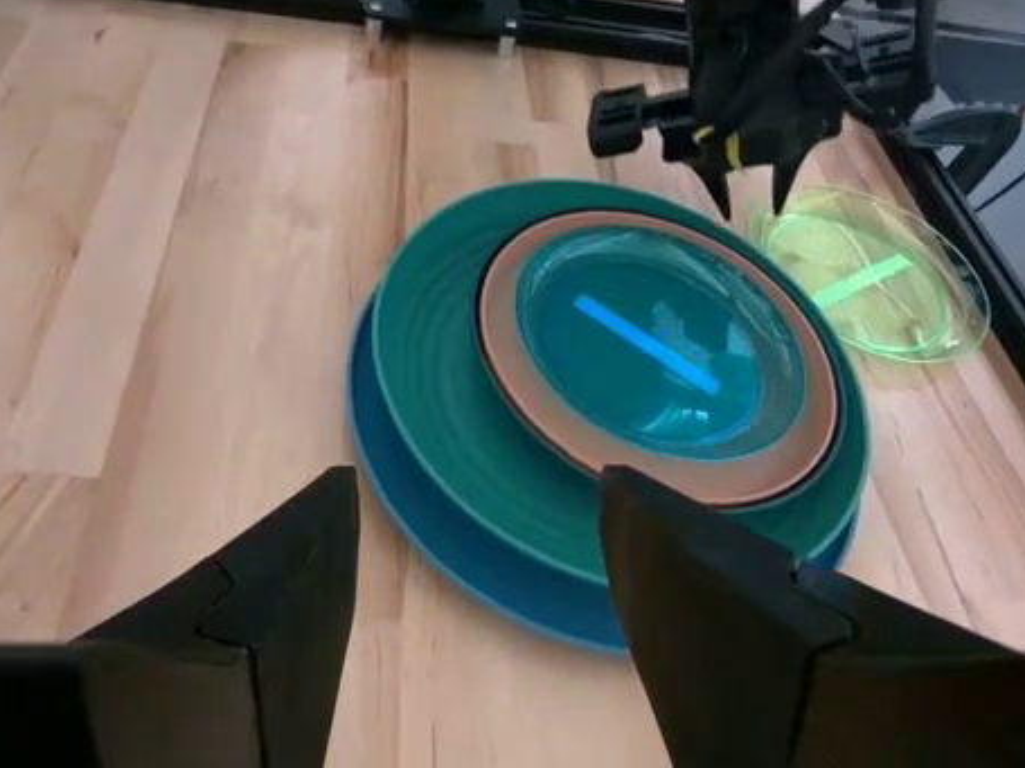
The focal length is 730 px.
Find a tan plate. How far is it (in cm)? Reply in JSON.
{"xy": [737, 483], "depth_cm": 32.2}
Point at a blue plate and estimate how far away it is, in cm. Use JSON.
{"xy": [548, 600], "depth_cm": 30.0}
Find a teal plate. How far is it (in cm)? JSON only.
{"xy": [512, 485], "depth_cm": 31.4}
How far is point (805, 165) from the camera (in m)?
0.545
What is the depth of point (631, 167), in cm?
51.4
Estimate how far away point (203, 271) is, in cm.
40.4
